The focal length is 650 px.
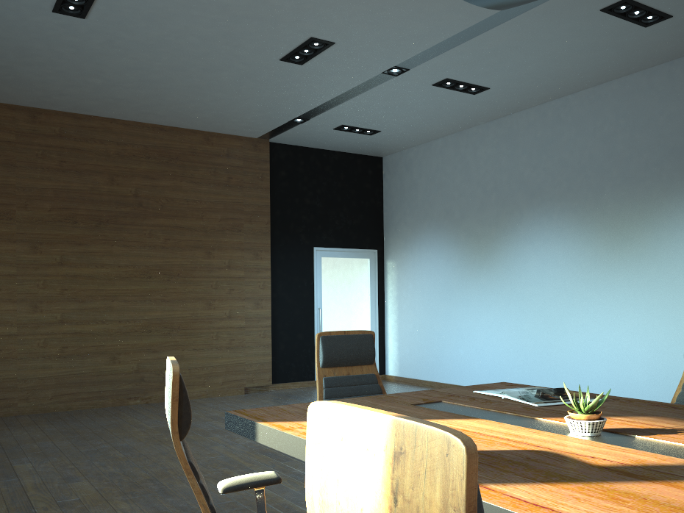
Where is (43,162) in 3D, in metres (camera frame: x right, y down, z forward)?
(-3.64, -1.14, 8.06)

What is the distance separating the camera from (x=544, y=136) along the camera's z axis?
8077 millimetres

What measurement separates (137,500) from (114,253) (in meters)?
4.78

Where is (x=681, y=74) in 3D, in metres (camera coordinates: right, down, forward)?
(3.41, -1.82, 6.63)

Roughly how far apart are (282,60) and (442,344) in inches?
190

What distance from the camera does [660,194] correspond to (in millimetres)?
6759

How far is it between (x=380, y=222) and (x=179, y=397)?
30.2 ft

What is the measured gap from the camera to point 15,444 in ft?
19.8

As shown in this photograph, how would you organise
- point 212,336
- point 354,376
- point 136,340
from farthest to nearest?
point 212,336 > point 136,340 > point 354,376

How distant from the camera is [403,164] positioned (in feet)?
34.4

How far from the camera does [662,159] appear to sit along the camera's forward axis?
6.76 m

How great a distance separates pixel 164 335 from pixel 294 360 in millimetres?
2067

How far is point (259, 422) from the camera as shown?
2632 millimetres

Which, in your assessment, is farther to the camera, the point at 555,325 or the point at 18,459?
the point at 555,325

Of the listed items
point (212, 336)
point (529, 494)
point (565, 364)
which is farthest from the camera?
point (212, 336)

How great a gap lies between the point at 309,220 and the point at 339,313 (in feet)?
5.06

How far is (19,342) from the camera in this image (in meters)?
7.76

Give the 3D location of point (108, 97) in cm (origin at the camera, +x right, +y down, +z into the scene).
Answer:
(-271, -184, 771)

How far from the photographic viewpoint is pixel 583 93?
762cm

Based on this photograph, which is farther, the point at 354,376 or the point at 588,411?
the point at 354,376

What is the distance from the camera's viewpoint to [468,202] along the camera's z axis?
30.1 feet

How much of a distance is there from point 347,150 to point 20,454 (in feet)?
21.6
